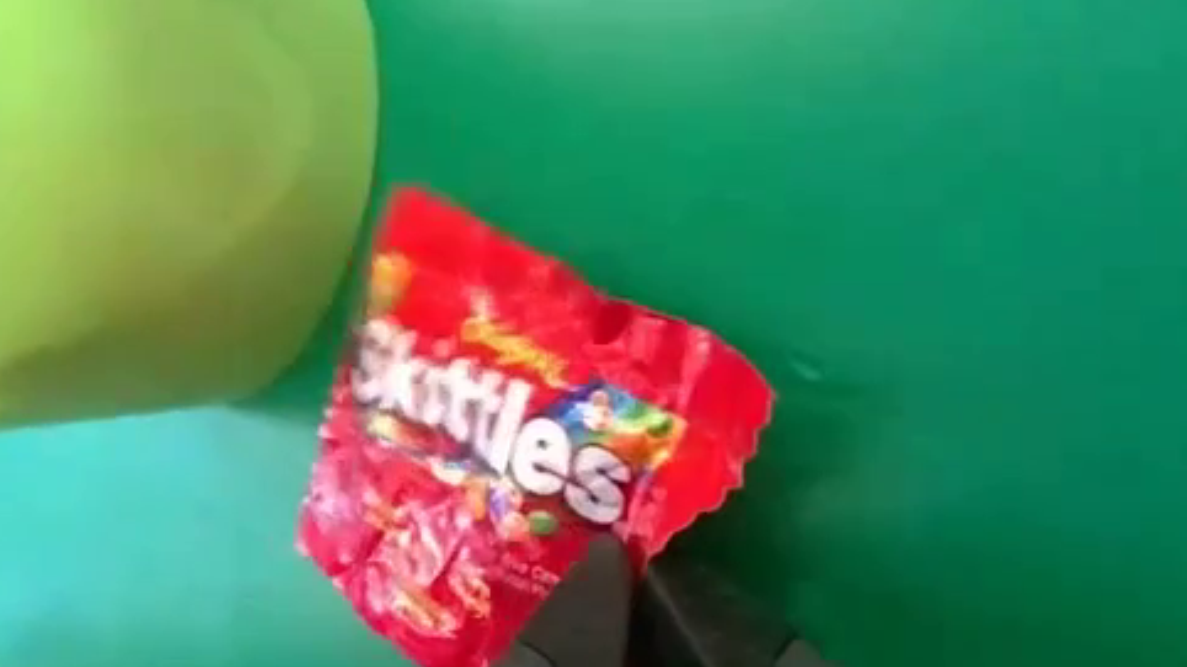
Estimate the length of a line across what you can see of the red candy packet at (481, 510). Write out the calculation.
Actual size: about 6.5 cm
Edge pixels: (410, 655), (592, 288)
Apparent size = sqrt((592 - 410)^2 + (655 - 288)^2) = 410 px
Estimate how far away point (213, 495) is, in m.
0.190
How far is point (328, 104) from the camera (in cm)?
13.8
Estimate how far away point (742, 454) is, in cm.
10.1
